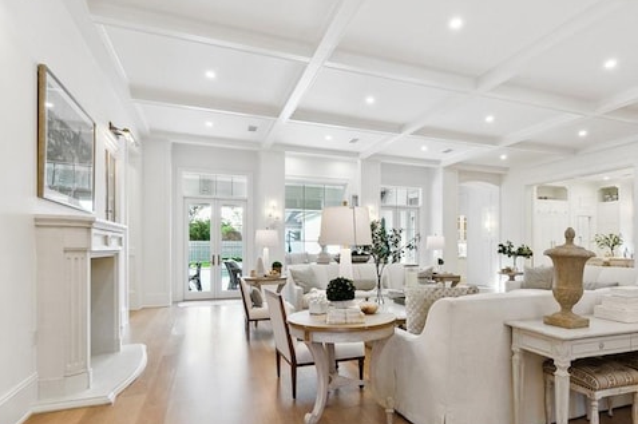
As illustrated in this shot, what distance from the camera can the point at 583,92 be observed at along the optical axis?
5.60 m

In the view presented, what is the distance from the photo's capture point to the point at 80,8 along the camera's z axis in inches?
155

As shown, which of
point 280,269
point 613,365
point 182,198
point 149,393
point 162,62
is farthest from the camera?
point 182,198

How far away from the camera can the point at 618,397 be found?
2.69 m

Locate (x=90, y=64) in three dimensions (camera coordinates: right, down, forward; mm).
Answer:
(-2420, -1561, 4748)

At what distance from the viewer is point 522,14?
3.78m

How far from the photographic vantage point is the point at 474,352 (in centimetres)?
233

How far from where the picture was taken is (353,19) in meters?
4.03

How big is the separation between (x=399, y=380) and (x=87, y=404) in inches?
90.5

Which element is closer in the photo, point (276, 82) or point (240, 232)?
point (276, 82)

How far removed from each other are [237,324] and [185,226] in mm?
3521

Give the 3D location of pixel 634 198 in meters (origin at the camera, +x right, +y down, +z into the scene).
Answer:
(6.04, -0.26, 7.28)

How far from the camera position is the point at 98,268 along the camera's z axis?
448 cm

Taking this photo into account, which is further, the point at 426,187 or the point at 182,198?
the point at 426,187

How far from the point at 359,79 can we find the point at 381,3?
1723mm

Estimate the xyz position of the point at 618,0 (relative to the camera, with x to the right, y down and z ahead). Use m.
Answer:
(2.51, -1.77, 3.28)

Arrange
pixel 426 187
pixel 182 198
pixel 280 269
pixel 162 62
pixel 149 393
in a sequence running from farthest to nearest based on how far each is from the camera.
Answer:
pixel 426 187 > pixel 182 198 > pixel 280 269 > pixel 162 62 > pixel 149 393

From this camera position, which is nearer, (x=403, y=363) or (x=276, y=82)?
(x=403, y=363)

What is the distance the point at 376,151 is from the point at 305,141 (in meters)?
1.59

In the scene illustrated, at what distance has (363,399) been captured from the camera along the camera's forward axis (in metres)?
3.12

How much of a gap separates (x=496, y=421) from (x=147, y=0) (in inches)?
176

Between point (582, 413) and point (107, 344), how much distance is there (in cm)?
439

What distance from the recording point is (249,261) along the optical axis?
9146mm
